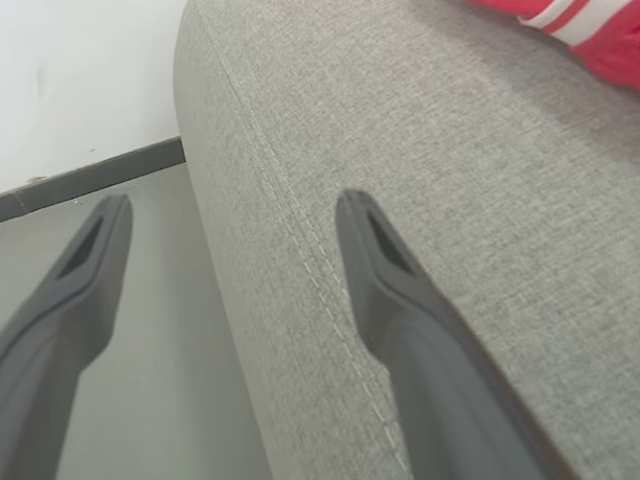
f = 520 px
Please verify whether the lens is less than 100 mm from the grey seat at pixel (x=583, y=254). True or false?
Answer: False
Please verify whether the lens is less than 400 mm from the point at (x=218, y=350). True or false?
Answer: False
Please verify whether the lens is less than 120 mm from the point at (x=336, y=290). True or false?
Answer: False
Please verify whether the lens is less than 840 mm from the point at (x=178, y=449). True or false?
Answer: True
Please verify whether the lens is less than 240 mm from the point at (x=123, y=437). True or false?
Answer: False
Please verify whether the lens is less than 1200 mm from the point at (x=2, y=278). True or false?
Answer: True
